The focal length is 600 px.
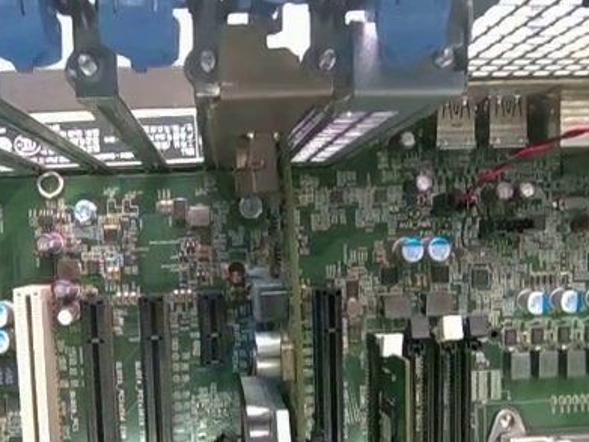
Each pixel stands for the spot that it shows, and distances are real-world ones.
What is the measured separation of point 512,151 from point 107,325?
0.16m

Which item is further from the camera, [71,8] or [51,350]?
[51,350]

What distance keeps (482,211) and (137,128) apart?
0.14 m

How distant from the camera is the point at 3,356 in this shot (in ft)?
0.64

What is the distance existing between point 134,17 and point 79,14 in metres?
0.01

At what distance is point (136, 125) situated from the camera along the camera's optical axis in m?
0.13

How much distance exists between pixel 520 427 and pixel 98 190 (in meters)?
0.18

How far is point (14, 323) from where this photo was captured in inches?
7.71

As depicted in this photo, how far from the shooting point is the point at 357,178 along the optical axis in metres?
0.22

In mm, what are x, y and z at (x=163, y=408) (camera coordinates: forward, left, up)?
(205, 47, -67)

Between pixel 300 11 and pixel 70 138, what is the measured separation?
70 millimetres

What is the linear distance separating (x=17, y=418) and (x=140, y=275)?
0.222 ft

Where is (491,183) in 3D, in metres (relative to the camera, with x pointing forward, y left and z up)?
(0.219, -0.070, 0.013)

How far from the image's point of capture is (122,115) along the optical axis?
0.390 ft

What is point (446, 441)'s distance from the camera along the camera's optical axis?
0.22 m

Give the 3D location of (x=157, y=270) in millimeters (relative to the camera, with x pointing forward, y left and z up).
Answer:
(207, 49, -18)

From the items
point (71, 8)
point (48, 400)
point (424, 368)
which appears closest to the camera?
point (71, 8)

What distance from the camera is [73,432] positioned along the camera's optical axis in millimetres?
199

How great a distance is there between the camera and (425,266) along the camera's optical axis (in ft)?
0.72

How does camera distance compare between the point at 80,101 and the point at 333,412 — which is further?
the point at 333,412

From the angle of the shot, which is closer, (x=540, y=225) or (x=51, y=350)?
(x=51, y=350)

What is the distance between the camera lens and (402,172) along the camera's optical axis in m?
0.22

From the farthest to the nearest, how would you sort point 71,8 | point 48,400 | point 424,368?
point 424,368
point 48,400
point 71,8
